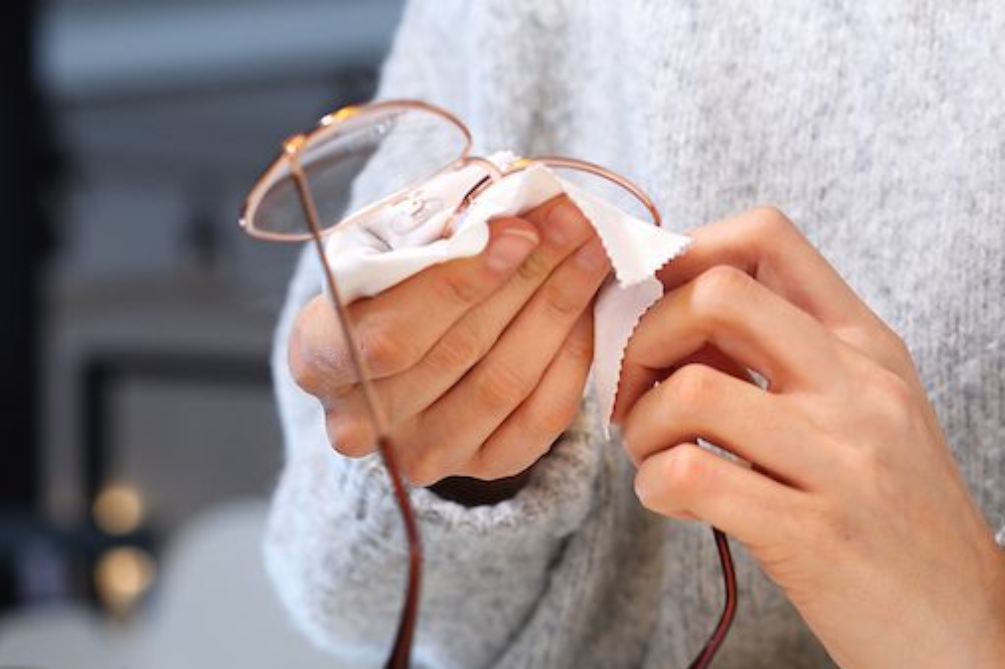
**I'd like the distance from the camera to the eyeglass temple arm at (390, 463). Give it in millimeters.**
about 676 millimeters

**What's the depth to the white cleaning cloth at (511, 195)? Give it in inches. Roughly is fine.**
about 29 inches

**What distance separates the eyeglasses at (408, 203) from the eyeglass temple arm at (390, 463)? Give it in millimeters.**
about 113 millimeters

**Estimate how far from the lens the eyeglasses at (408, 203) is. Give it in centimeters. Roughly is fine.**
about 77 centimeters

